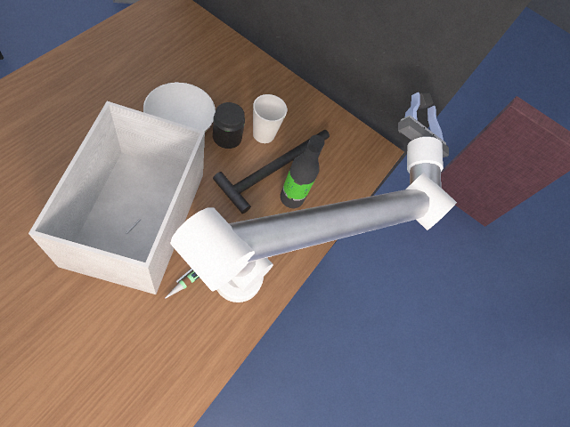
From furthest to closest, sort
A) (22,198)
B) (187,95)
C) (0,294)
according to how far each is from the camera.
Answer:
1. (187,95)
2. (22,198)
3. (0,294)

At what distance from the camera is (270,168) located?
3.272 feet

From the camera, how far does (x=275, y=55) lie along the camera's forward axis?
1237 millimetres

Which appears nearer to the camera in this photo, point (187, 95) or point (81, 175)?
point (81, 175)

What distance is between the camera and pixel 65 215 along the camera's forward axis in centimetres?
77.3

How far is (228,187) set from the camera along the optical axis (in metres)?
0.951

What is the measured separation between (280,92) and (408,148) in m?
0.438

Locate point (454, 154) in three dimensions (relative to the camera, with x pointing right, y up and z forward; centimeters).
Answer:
(97.9, 34.2, 238.8)

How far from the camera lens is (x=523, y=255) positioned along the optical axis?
2.168 meters

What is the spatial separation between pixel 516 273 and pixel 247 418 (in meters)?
1.503

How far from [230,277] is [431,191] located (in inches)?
16.81

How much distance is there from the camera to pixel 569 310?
2.077 metres

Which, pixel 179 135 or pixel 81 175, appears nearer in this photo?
pixel 81 175

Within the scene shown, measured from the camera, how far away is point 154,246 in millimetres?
708

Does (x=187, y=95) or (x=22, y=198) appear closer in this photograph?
(x=22, y=198)

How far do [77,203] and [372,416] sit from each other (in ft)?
4.676

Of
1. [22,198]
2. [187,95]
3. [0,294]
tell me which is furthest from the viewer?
[187,95]

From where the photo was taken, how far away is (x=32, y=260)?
822 mm

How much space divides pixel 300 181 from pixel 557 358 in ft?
5.935

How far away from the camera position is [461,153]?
77.73 inches

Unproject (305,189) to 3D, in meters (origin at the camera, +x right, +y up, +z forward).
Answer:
(0.046, 0.052, 0.914)

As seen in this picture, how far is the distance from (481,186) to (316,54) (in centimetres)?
128.5

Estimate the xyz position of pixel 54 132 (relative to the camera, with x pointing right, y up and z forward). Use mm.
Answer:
(-531, 186, 954)
